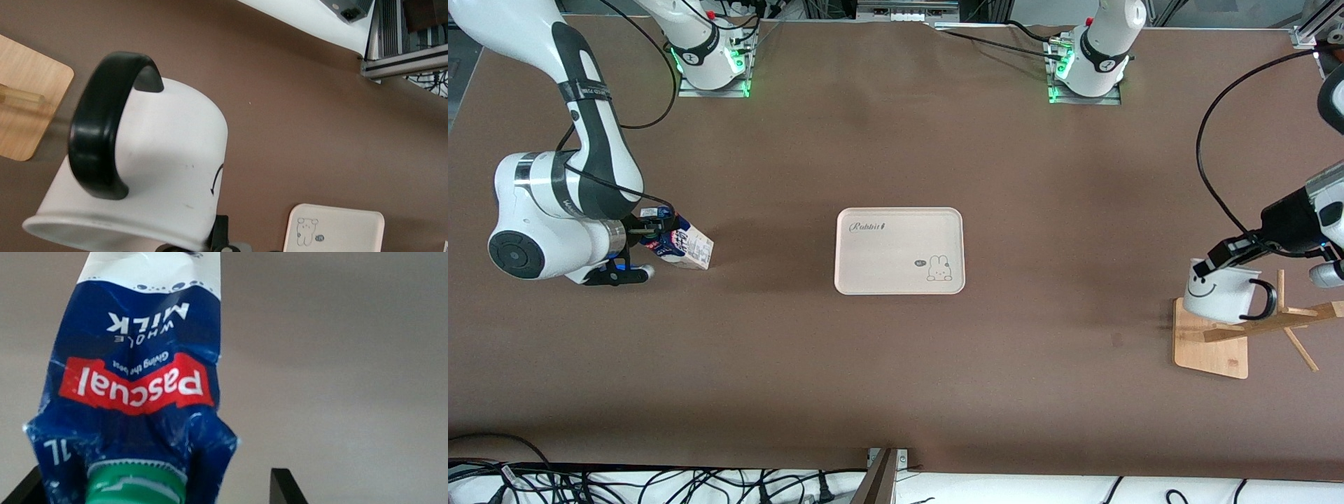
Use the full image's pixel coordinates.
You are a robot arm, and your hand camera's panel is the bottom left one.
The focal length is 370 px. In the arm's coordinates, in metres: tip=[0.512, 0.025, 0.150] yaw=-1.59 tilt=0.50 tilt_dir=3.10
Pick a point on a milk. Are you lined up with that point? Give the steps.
Milk: at (141, 380)
Going straight down, the gripper lands at: (177, 305)
Offset right in the image ≈ -0.005 m
Offset up in the image ≈ 0.060 m, ignoring height (the point only appears below the landing spot because of the viewpoint)
Image right, in the arm's axes = (cos(yaw), sin(yaw)) = (cos(-1.59), sin(-1.59)) = (-0.019, -1.000)
Image up, in the arm's axes = (-sin(yaw), cos(yaw)) = (1.000, -0.019)
Move = offset right × image right + offset up × image up = -0.005 × (-0.019, -1.000) + 0.060 × (1.000, -0.019) = (0.060, 0.004) m
New position = tip + move = (0.512, 0.025) + (0.060, 0.004) = (0.572, 0.029) m
Length of the move = √(0.060² + 0.004²) = 0.060 m
Lined up (within 0.02 m)? 0.060 ≥ 0.02, so no
